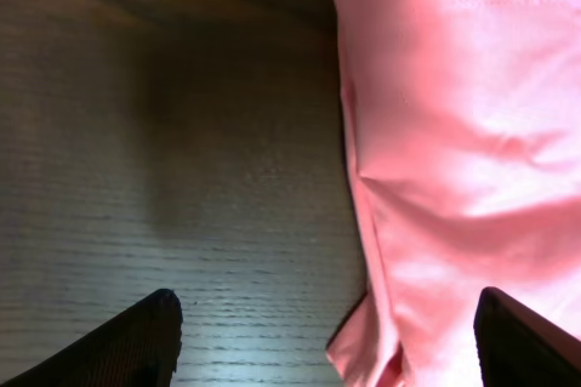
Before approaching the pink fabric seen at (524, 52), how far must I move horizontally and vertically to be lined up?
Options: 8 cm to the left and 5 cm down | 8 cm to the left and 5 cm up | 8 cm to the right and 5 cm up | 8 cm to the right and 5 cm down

8 cm to the right and 5 cm up

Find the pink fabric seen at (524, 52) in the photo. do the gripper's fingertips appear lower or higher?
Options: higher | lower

lower

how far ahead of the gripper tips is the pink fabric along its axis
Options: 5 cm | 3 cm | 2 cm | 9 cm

9 cm

